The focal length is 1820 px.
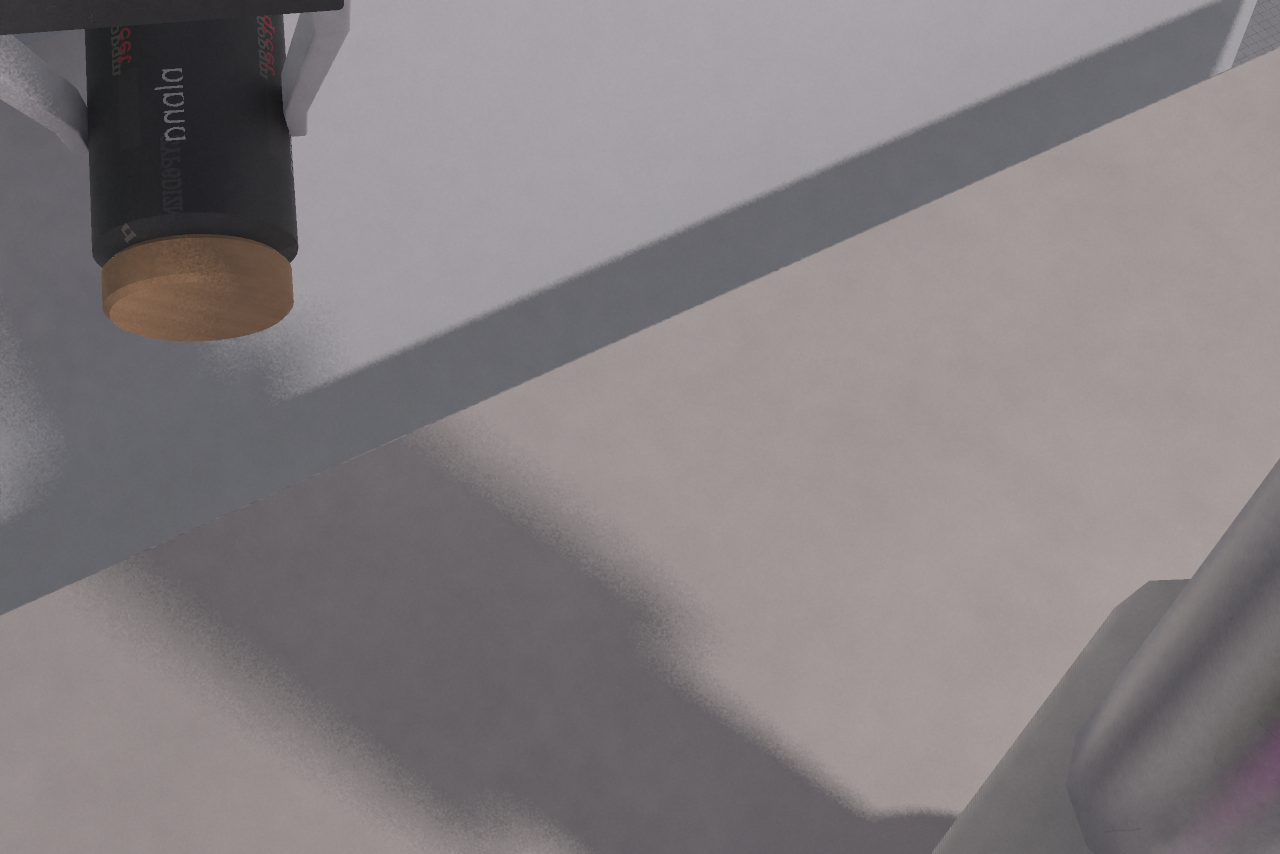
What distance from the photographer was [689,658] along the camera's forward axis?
72.9 cm

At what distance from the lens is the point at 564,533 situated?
2.496 feet

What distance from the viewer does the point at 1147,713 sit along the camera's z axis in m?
0.391

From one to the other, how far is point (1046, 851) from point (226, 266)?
11.12 inches

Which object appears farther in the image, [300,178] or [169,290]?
[300,178]

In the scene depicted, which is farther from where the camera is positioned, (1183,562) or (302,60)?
(1183,562)

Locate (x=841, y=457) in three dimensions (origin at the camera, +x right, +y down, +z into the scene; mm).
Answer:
(87, 13, 784)

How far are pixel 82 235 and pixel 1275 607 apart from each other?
0.524 metres

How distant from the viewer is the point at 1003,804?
45.7 centimetres

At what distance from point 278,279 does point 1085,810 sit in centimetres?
27.9

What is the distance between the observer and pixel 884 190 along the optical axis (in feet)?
3.264

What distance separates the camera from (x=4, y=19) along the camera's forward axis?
45.8 centimetres

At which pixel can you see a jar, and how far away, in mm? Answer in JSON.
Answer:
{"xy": [191, 177], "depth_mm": 536}

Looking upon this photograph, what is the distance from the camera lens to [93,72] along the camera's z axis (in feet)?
1.831

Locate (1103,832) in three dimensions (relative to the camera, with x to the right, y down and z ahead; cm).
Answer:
(10.7, 9.4, 42.1)

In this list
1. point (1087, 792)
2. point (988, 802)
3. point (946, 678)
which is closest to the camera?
point (1087, 792)

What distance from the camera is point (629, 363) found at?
810 mm

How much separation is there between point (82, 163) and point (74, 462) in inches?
7.06
